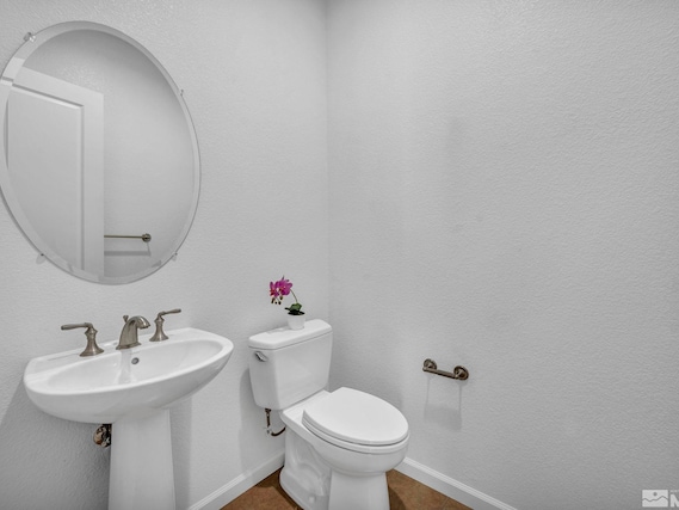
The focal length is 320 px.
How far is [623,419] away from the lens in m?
1.08

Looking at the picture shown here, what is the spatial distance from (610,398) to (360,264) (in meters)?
1.09

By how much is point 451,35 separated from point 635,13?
60 cm

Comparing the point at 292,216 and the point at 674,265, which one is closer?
the point at 674,265

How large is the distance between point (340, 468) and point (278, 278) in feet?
2.75

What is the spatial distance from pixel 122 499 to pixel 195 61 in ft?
5.03

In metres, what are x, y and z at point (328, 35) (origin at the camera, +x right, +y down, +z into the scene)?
(-0.06, -1.24, 1.82)

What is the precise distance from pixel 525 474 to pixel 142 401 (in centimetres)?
138

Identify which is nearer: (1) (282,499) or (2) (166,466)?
(2) (166,466)

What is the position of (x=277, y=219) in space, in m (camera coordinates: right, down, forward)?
(-0.31, -0.18, 1.58)

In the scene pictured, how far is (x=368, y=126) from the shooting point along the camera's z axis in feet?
5.47

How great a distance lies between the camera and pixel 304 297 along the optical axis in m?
1.73

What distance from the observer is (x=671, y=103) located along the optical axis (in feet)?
3.29

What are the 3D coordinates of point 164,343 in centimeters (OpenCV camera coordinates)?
(-60, 30, 108)

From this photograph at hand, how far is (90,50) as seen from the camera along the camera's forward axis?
3.35 ft

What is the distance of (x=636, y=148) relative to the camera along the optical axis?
3.44 ft

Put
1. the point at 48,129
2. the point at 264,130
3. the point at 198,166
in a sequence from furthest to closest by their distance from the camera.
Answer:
the point at 264,130 → the point at 198,166 → the point at 48,129

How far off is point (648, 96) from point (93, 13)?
1.78 metres

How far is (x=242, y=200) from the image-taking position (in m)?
1.44

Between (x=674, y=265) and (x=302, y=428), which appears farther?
(x=302, y=428)

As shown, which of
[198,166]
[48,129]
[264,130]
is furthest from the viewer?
[264,130]

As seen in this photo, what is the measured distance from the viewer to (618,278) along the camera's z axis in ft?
3.55

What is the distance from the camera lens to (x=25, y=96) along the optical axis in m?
0.90
